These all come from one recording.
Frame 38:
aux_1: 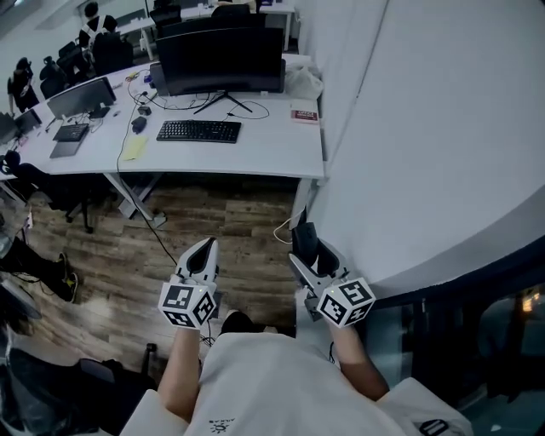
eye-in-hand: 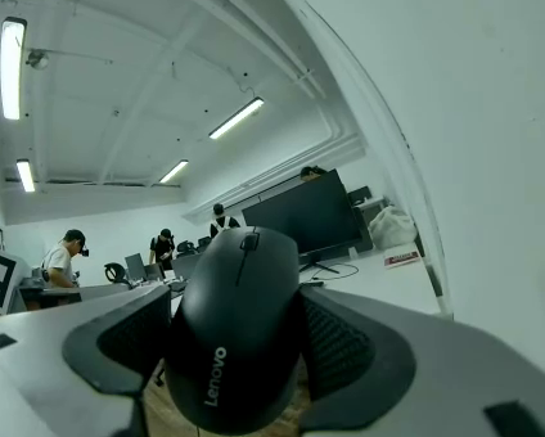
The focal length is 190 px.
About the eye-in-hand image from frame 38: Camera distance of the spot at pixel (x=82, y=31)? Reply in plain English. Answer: Maybe 82 centimeters.
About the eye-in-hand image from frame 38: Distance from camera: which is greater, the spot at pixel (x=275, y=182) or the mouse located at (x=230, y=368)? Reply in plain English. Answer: The spot at pixel (x=275, y=182) is the farther one.
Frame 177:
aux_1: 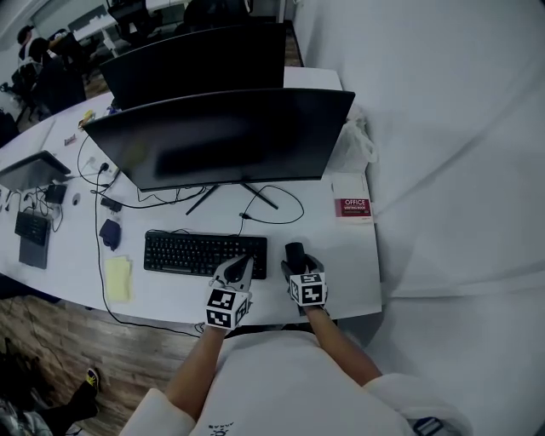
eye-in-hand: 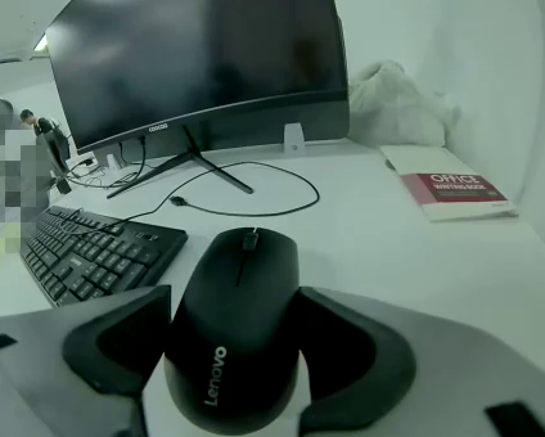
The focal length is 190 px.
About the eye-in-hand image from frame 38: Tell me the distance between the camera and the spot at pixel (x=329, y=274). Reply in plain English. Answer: 93 centimeters from the camera.
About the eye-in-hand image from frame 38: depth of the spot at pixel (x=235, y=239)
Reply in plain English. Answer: It's 11 centimeters away.
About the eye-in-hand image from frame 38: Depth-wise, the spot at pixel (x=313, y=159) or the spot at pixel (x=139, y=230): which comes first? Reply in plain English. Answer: It looks like the spot at pixel (x=313, y=159) is nearer.
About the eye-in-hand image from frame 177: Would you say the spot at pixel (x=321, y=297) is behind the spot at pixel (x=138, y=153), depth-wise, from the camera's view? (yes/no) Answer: no
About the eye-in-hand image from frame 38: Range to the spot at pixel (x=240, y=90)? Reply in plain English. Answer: Maybe 274 centimeters.
